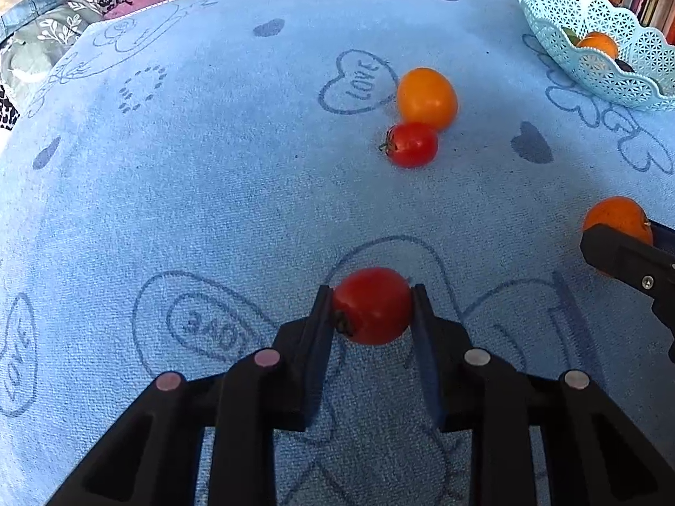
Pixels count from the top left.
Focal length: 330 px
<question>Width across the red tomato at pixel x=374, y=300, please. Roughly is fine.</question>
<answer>1 in</answer>
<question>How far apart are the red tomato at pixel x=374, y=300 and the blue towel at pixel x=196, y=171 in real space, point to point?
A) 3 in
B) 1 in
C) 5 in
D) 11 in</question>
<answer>C) 5 in</answer>
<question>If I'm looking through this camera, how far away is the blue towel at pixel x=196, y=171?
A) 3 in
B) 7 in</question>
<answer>B) 7 in</answer>
